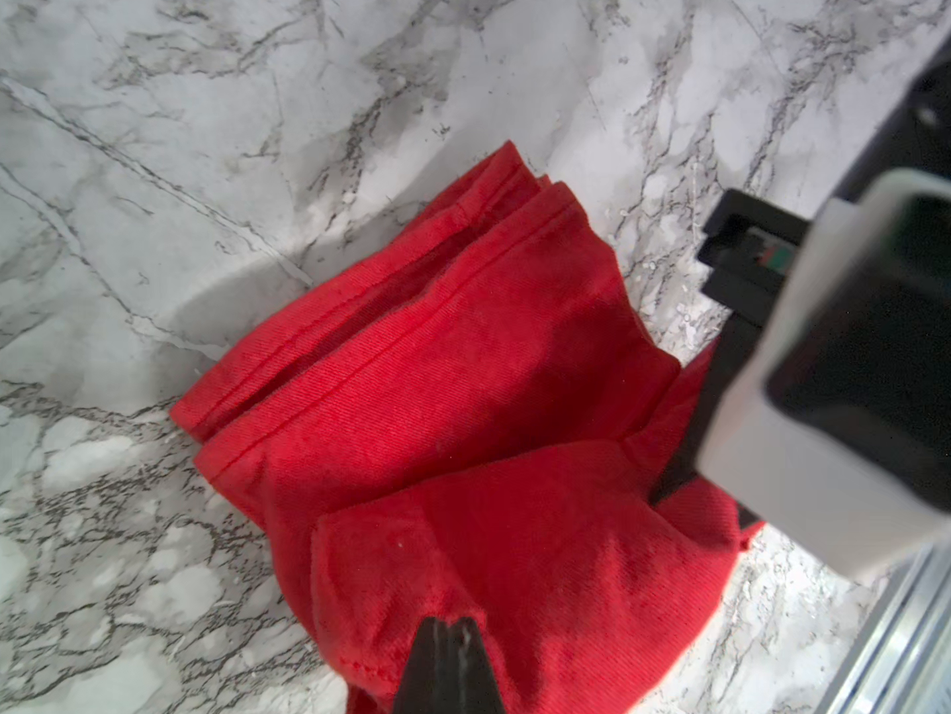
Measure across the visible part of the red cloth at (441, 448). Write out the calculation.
True size ≈ 18.1 cm
Edges: (321, 285), (631, 705)
Size in pixels = √((631 - 321)² + (705 - 285)²) = 522 px
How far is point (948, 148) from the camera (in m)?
0.099
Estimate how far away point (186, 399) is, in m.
0.187
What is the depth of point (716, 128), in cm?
29.7
